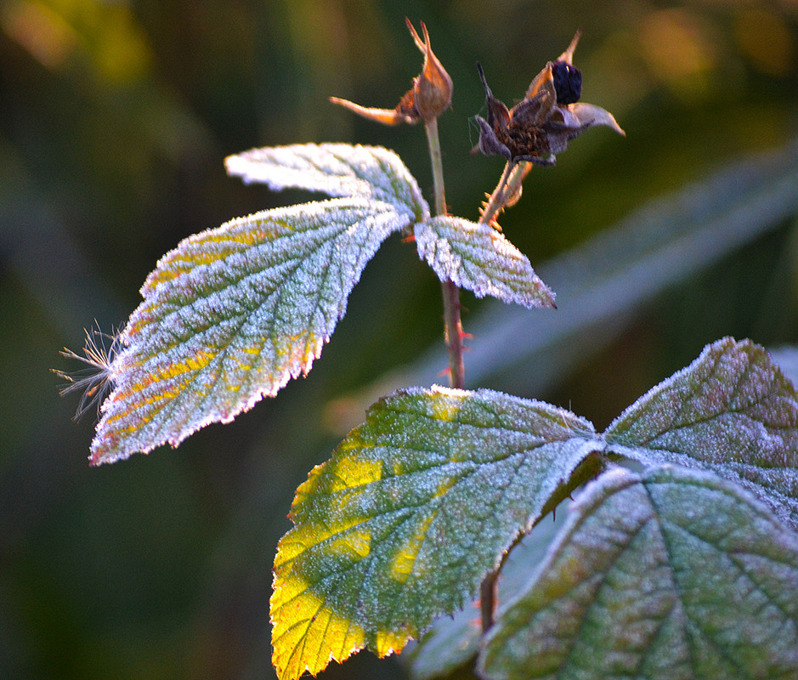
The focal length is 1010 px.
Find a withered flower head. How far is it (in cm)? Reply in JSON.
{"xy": [540, 115], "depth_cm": 13.0}
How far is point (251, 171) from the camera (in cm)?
14.8
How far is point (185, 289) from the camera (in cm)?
12.6
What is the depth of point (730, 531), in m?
0.112
